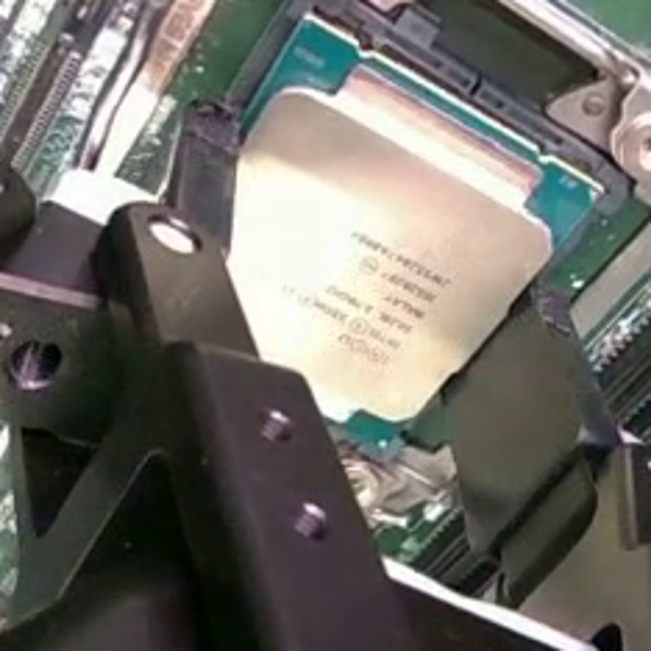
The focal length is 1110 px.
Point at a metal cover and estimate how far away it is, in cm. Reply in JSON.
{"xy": [388, 243], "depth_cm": 14.7}
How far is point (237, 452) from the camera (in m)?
0.081
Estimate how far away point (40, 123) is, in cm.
14.7
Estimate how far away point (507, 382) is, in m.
0.147
